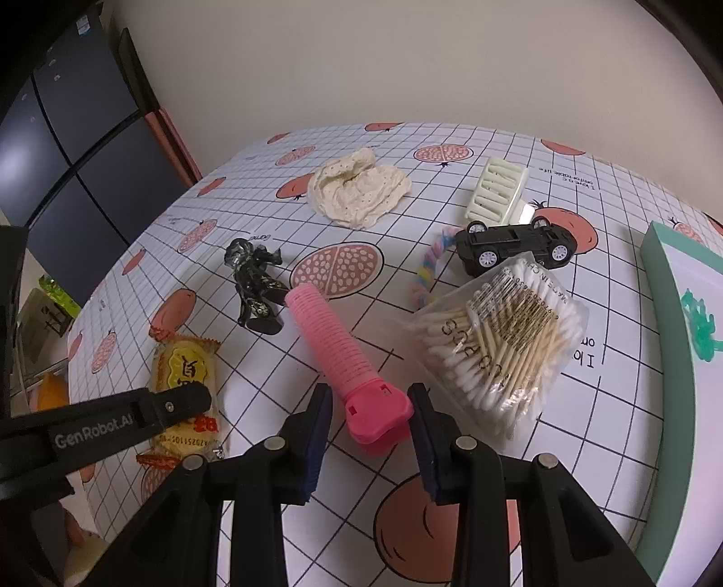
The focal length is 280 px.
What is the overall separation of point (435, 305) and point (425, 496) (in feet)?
0.296

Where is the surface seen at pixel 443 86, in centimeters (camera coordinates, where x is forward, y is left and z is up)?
(32.0, -12.5, 37.6)

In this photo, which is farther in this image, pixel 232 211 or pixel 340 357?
pixel 232 211

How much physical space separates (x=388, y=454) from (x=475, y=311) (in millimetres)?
78

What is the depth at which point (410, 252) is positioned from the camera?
19.6 centimetres

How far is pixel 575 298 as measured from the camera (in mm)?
140

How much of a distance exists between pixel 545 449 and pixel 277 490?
0.385 feet

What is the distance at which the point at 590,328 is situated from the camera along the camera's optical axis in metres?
0.127

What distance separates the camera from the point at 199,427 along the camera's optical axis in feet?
0.418

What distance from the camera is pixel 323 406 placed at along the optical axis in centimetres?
10.2

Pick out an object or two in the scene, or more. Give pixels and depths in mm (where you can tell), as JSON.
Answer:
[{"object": "pastel braided band", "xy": [429, 267]}, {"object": "pink ribbed roller", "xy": [335, 343], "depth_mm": 135}, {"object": "teal tray", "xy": [669, 316]}, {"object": "cotton swab bag", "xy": [502, 343], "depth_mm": 109}, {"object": "packet", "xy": [185, 366], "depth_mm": 148}, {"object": "black toy car", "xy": [515, 246]}]

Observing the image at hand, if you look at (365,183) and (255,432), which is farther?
(365,183)

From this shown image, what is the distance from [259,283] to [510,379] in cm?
16.0

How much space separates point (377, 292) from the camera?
0.182 metres

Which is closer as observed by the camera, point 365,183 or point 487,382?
point 487,382

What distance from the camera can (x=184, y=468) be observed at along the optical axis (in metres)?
0.061

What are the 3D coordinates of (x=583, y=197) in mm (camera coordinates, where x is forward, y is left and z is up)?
(190, -213, 119)

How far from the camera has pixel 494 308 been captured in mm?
115
